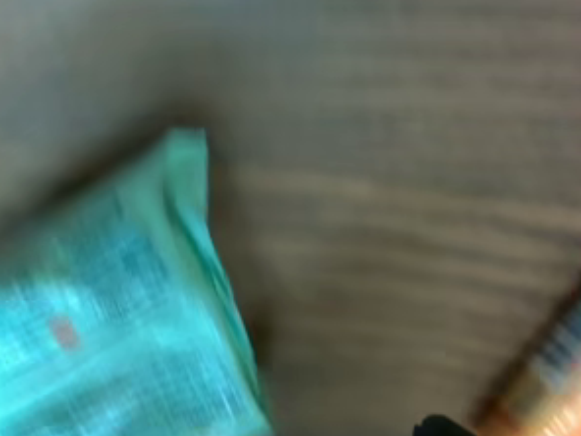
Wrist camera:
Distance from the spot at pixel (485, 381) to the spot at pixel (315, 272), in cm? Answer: Just about 6.3 cm.
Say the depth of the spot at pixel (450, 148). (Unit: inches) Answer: The depth is 6.9 in.
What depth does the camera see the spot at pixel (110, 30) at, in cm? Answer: Roughly 15.0 cm from the viewpoint.
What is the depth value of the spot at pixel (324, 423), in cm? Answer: The camera is 19.1 cm from the spot at pixel (324, 423).
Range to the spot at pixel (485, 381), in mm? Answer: 198 mm or so.
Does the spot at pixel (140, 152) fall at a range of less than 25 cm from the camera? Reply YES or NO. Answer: YES
